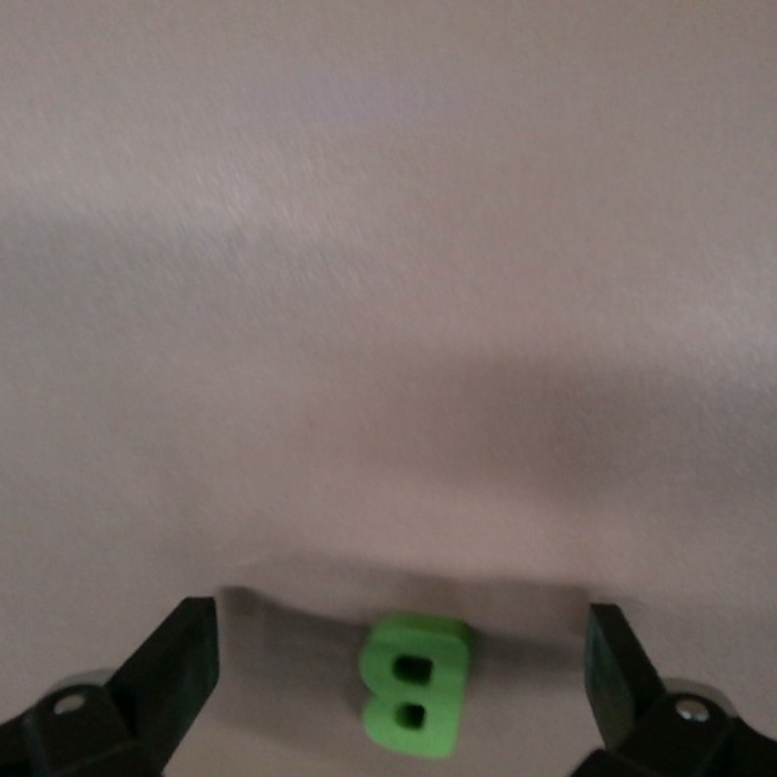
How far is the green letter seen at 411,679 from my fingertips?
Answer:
0.7 in
